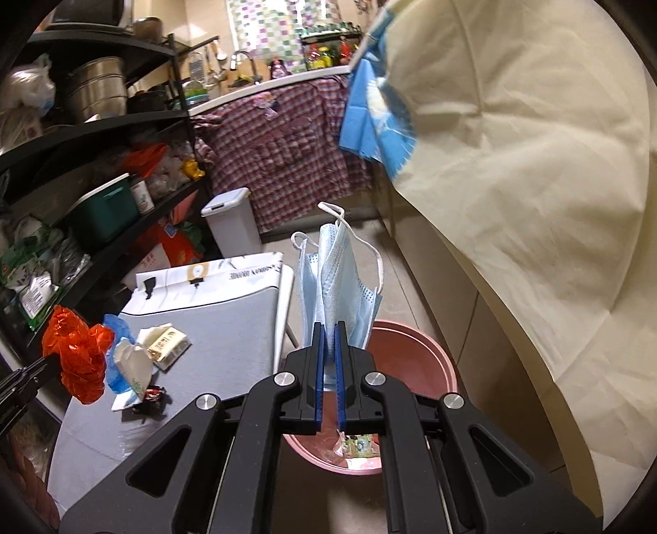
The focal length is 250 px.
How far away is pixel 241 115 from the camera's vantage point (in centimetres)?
97.5

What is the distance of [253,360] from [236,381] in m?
0.04

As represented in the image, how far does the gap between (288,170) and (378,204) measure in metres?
0.46

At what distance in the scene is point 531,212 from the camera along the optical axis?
0.14 m

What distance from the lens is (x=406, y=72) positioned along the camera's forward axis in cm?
28.0

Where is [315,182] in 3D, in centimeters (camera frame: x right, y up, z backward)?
(-6.4, 42.2, -118.2)

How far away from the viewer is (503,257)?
7.11 inches

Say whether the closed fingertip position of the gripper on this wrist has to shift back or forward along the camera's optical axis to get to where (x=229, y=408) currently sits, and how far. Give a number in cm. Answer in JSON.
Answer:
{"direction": "back", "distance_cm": 6.0}

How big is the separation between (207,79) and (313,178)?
118.8cm

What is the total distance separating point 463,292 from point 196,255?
1066 millimetres

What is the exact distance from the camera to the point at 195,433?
0.164 ft

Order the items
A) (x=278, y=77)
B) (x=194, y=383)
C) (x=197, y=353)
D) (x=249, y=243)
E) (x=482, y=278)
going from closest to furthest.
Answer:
(x=482, y=278) → (x=194, y=383) → (x=197, y=353) → (x=249, y=243) → (x=278, y=77)

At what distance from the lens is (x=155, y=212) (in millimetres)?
715

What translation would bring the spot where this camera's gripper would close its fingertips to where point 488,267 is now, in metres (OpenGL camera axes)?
(0.149, 0.039, -0.074)

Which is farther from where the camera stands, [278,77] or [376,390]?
[278,77]

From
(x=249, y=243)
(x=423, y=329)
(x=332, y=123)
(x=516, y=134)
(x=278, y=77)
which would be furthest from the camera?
(x=278, y=77)

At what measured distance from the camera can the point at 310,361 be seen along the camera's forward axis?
8.8 cm

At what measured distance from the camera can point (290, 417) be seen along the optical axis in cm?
6.6

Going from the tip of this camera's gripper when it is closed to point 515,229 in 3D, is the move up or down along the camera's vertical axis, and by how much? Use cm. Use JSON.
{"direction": "up", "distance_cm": 6.9}

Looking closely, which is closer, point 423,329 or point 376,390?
point 376,390

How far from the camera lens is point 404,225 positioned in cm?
76.4

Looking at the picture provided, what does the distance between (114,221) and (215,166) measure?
67.5cm

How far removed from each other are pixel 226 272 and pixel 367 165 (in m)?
0.85

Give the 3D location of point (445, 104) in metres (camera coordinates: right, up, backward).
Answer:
(0.145, 0.204, -0.239)

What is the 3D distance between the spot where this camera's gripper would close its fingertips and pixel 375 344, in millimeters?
316

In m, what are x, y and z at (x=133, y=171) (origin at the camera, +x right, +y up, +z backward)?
(-0.705, 0.357, -0.660)
